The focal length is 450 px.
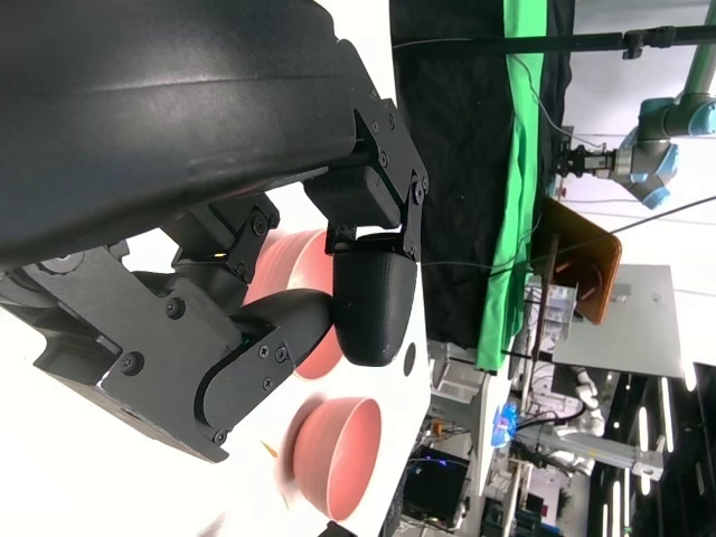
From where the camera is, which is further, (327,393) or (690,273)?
(690,273)

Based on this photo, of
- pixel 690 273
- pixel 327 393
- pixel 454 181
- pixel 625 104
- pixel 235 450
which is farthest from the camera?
pixel 690 273

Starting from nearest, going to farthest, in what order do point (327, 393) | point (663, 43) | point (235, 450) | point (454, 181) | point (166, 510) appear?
point (166, 510)
point (235, 450)
point (327, 393)
point (663, 43)
point (454, 181)

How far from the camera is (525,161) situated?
0.930 metres

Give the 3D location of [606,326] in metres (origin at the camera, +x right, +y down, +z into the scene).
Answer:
(0.833, 0.197, 1.513)

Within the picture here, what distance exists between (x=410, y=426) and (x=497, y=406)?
30.27 inches

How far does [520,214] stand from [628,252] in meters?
1.519

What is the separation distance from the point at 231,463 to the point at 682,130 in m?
1.266

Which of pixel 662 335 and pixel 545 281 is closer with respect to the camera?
pixel 545 281

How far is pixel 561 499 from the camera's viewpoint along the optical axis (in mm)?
4267

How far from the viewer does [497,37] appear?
772mm

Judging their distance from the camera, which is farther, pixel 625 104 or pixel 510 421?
pixel 625 104

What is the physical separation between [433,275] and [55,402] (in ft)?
3.097

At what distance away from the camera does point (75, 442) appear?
23.1 centimetres

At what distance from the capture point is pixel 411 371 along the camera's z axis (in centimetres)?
78.6

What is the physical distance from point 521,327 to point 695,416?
4415 mm

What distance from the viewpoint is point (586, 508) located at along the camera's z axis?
13.637ft

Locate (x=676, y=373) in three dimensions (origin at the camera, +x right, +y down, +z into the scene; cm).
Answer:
(94.7, 31.7, 133.2)

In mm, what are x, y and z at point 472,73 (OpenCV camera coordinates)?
(210, -379, 854)

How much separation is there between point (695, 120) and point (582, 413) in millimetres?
2013

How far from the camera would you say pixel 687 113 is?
1.066 meters

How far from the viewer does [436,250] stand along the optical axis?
1059mm

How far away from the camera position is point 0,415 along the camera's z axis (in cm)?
19.8
